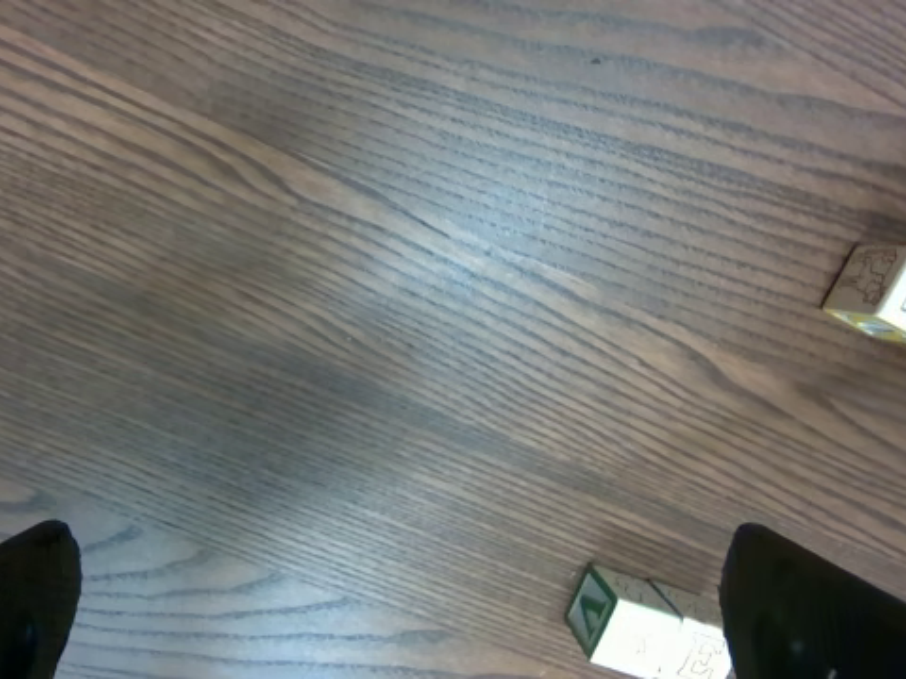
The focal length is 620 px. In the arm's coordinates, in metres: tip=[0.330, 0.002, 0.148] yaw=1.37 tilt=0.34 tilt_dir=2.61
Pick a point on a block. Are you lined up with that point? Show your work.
Block: pixel (899, 291)
Going straight down, the gripper lands at: (344, 371)
Offset right in the image ≈ 0.214 m
Offset up in the image ≈ 0.036 m
Image right, in the arm's axes = (cos(yaw), sin(yaw)) = (cos(1.37), sin(1.37)) = (0.199, 0.980)
Image up, in the arm's axes = (-sin(yaw), cos(yaw)) = (-0.980, 0.199)
Move = offset right × image right + offset up × image up = 0.214 × (0.199, 0.980) + 0.036 × (-0.980, 0.199) = (0.007, 0.217) m
New position = tip + move = (0.330, 0.002) + (0.007, 0.217) = (0.337, 0.219) m
Distance to move = √(0.007² + 0.217²) = 0.217 m
Lined up (within 0.02 m)? 0.217 ≥ 0.02, so no
